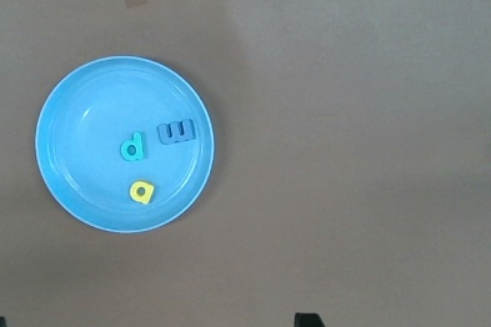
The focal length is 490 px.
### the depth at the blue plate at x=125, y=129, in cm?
~55.1 centimeters

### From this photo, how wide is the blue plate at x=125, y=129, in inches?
~7.8 inches

